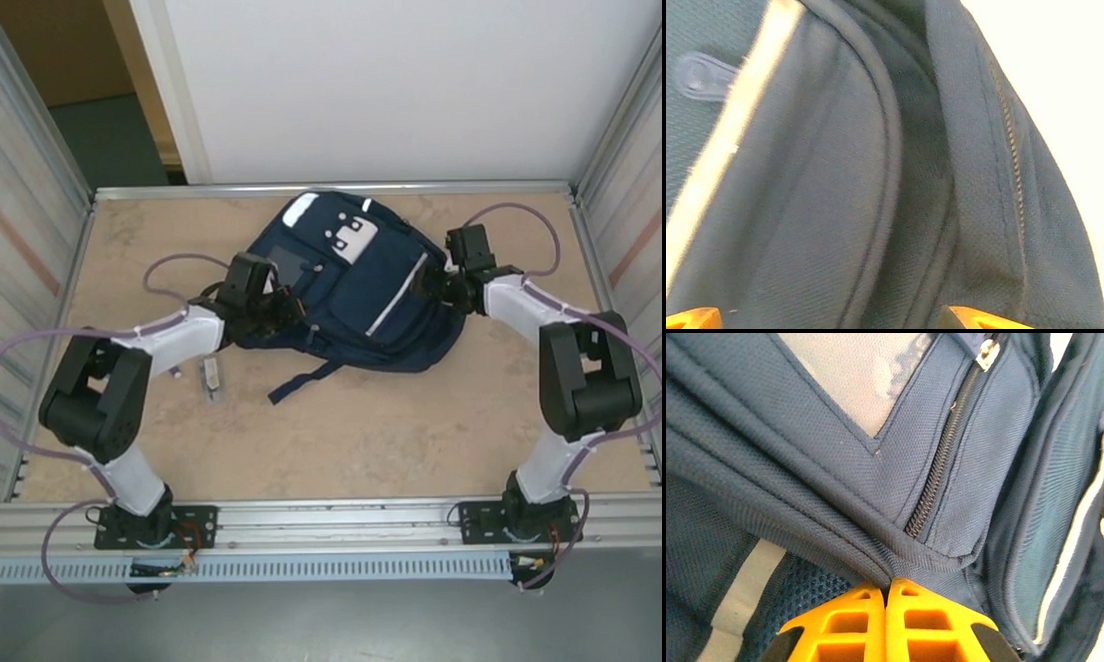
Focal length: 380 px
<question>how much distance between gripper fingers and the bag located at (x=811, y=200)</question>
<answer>about 1.6 in</answer>
